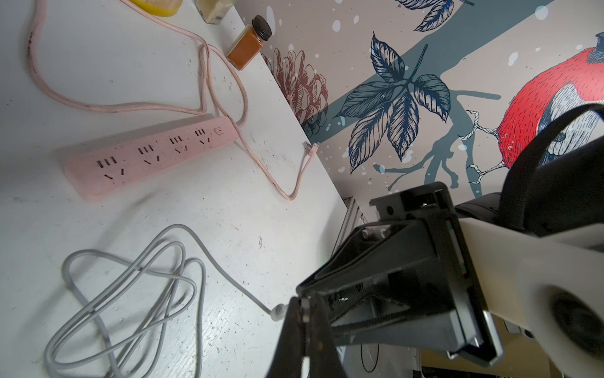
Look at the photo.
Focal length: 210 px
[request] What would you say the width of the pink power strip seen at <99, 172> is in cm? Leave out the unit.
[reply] 4.5
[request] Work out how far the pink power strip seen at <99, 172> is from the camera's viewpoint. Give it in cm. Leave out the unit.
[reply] 22.3
